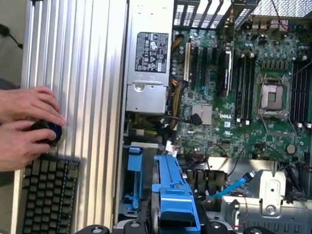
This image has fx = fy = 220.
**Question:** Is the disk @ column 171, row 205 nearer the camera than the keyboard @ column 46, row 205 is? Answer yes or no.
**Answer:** Yes.

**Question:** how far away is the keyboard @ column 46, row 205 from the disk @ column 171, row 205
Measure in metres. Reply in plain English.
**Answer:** Taking depth into account, the disk @ column 171, row 205 and the keyboard @ column 46, row 205 are 0.490 m apart.

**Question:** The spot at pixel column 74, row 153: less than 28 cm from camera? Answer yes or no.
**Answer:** No.

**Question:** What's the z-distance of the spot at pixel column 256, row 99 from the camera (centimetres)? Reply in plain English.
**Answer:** The distance between the lens and the spot at pixel column 256, row 99 is 50.0 cm.

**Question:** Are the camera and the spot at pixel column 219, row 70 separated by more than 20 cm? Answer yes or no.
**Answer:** Yes.

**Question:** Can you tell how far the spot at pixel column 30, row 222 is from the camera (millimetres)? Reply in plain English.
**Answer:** The spot at pixel column 30, row 222 has a depth from the camera of 482 mm.

